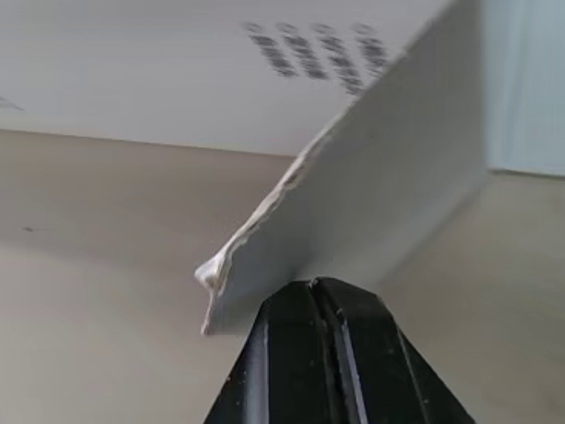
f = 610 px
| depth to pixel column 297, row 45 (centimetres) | 8.9 |
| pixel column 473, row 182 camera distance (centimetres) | 14.1 |
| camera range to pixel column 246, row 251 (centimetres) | 8.8 |
